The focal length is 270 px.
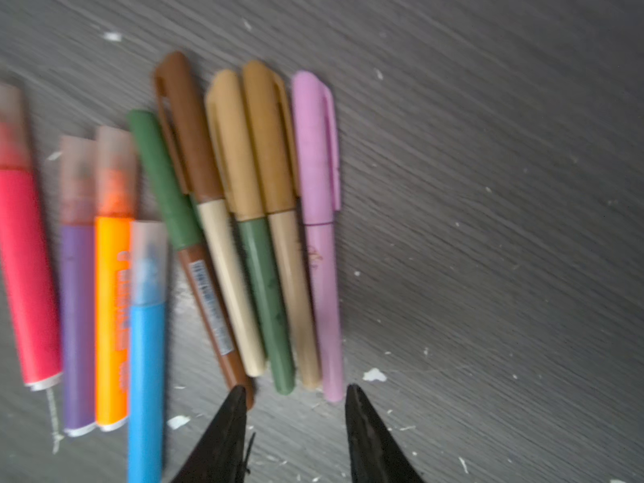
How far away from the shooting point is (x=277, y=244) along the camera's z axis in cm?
11.9

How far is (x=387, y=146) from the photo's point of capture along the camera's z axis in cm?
12.6

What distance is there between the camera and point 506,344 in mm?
138

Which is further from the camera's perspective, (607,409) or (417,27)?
(607,409)

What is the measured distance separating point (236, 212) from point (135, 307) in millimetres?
62

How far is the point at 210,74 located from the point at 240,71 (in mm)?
13

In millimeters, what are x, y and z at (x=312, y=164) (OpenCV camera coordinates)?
(-5, -30, 115)

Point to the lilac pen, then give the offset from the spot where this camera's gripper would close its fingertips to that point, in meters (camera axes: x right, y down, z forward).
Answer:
(324,300), offset (0.010, -0.026, 0.030)

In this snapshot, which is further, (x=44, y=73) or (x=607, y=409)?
(x=607, y=409)

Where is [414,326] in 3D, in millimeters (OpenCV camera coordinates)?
(44, 39, 135)

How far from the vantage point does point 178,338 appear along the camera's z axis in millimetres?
131

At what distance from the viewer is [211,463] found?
6.0 centimetres

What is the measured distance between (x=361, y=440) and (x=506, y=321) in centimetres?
10.0

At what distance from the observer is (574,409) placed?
143mm

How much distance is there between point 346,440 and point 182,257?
12.0 centimetres

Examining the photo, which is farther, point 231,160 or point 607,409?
point 607,409

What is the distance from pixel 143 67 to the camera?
4.60 inches

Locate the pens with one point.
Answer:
(234, 284)

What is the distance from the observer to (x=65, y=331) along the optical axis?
115 millimetres
